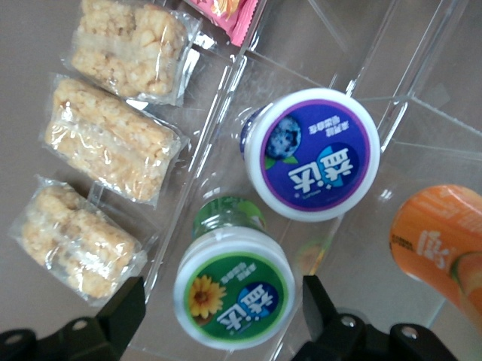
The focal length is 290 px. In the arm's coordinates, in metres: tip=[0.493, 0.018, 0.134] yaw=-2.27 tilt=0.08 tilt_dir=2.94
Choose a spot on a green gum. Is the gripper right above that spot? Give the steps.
Green gum: pixel (233, 295)
Going straight down, the gripper lands at: (226, 280)
Gap right in the image ≈ 0.004 m
Gap up in the image ≈ 0.010 m, after correcting for the viewing angle (in raw pixels, the point is below the landing spot)
Image right, in the arm's axes = (cos(yaw), sin(yaw)) = (cos(-2.27), sin(-2.27)) = (-0.644, -0.765)
Image up, in the arm's axes = (-sin(yaw), cos(yaw)) = (0.765, -0.644)
Move = gap right × image right + gap up × image up = 0.004 × (-0.644, -0.765) + 0.010 × (0.765, -0.644) = (0.005, -0.010) m
New position = tip + move = (0.493, 0.018) + (0.005, -0.010) = (0.498, 0.008) m
Distance to move = √(0.005² + (-0.010)²) = 0.011 m
Lined up (within 0.02 m)? 0.011 < 0.02, so yes
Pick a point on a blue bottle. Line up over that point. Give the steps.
Blue bottle: pixel (312, 153)
Going straight down, the gripper lands at: (226, 280)
Gap right in the image ≈ 0.037 m
Gap up in the image ≈ 0.071 m
Image right, in the arm's axes = (cos(yaw), sin(yaw)) = (cos(-2.27), sin(-2.27)) = (-0.644, -0.765)
Image up, in the arm's axes = (-sin(yaw), cos(yaw)) = (0.765, -0.644)
Move = gap right × image right + gap up × image up = 0.037 × (-0.644, -0.765) + 0.071 × (0.765, -0.644) = (0.030, -0.074) m
New position = tip + move = (0.493, 0.018) + (0.030, -0.074) = (0.523, -0.056) m
Distance to move = √(0.030² + (-0.074)²) = 0.080 m
Already lined up (within 0.02 m)? 0.080 ≥ 0.02, so no
